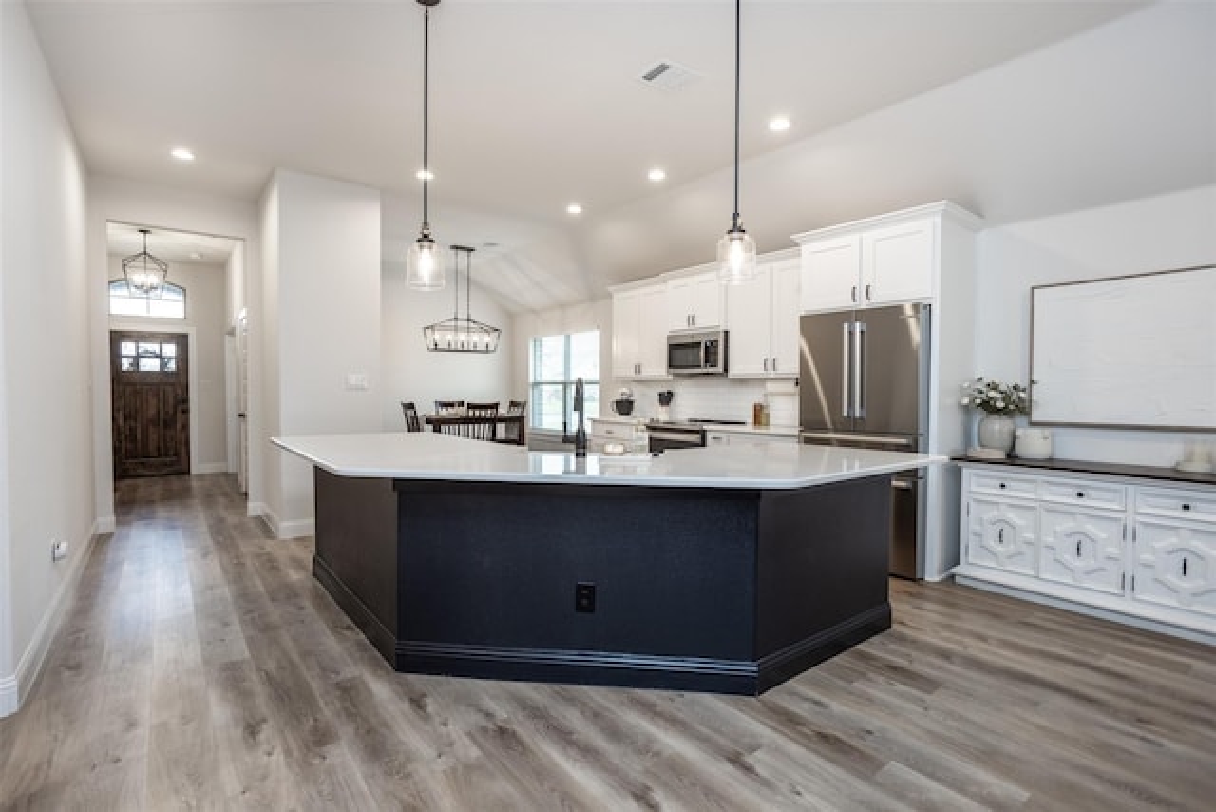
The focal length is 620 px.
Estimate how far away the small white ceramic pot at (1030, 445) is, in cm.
373.0
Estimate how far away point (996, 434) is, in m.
3.832
